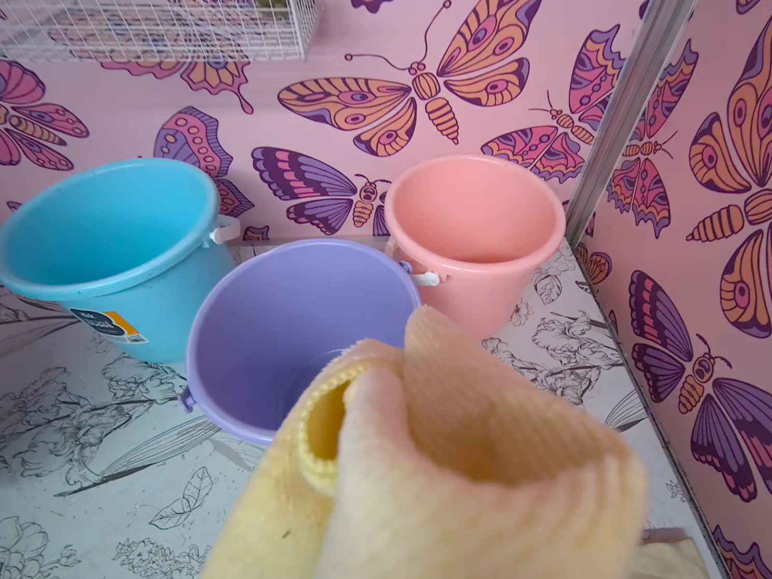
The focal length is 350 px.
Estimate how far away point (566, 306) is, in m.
0.570
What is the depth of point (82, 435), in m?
0.427
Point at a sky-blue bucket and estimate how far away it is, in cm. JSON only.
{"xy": [112, 245], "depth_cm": 46.5}
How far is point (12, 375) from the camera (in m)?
0.468
